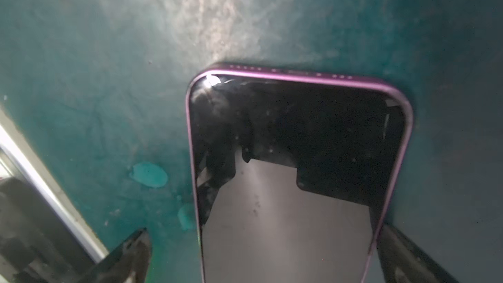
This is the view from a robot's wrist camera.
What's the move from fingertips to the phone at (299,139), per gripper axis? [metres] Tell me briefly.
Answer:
Should be 0.013 m to the right, 0.042 m up and 0.008 m forward.
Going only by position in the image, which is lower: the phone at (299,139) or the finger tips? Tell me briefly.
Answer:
The finger tips are lower in the image.
